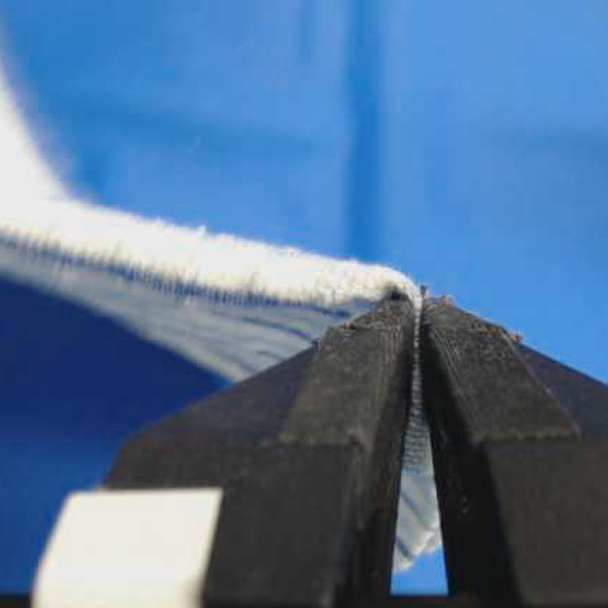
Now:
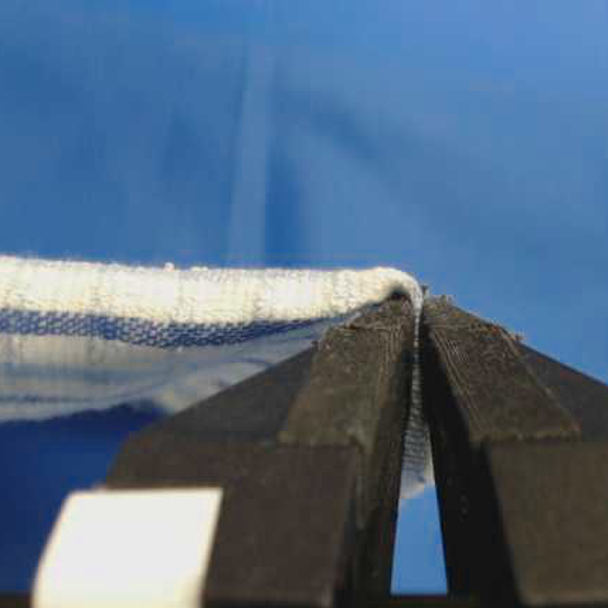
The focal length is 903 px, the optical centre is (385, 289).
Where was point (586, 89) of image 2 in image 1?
out of view
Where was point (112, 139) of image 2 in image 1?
out of view
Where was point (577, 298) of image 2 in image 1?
[576, 2]
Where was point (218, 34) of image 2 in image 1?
out of view
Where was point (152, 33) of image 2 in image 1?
out of view
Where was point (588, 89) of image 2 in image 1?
out of view
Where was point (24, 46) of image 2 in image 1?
out of view
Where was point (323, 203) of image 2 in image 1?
out of view
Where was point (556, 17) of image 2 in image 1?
out of view
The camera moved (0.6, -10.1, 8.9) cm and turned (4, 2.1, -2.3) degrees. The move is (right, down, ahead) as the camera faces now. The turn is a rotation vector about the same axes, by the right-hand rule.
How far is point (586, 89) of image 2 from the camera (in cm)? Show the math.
Match in image 1: out of view, so can't triangulate
Depth: about 36.7 cm
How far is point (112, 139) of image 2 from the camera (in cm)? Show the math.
Match in image 1: out of view, so can't triangulate
Depth: about 30.3 cm
